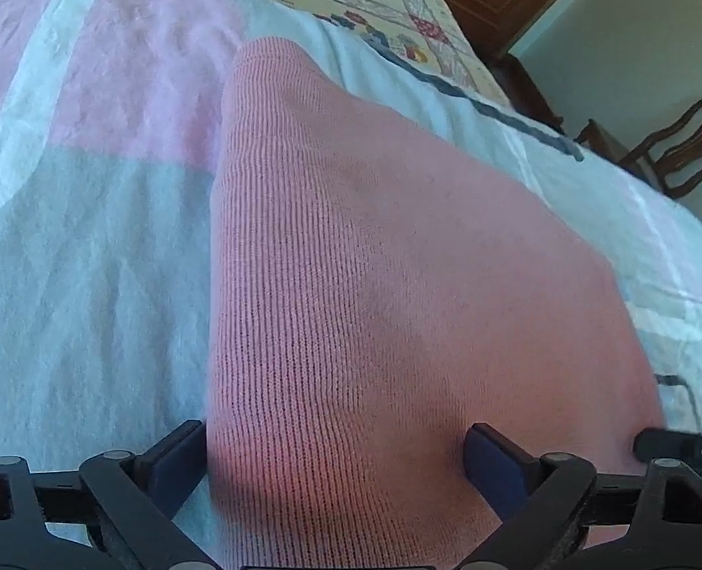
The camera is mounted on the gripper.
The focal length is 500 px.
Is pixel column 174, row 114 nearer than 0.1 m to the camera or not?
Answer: No.
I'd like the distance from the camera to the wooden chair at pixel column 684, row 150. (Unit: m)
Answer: 1.991 m.
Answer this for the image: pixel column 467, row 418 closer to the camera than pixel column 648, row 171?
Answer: Yes.
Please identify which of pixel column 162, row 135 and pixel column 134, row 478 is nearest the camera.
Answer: Pixel column 134, row 478.
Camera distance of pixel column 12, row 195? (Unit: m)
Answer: 0.143 m.
